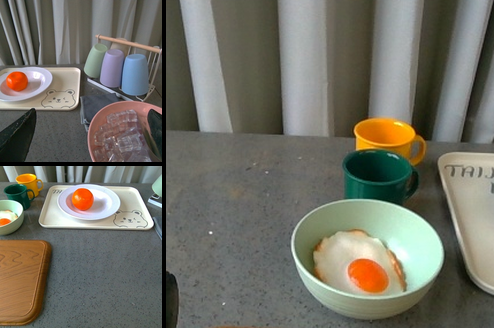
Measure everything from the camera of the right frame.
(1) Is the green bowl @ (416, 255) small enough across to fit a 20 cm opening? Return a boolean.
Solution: True
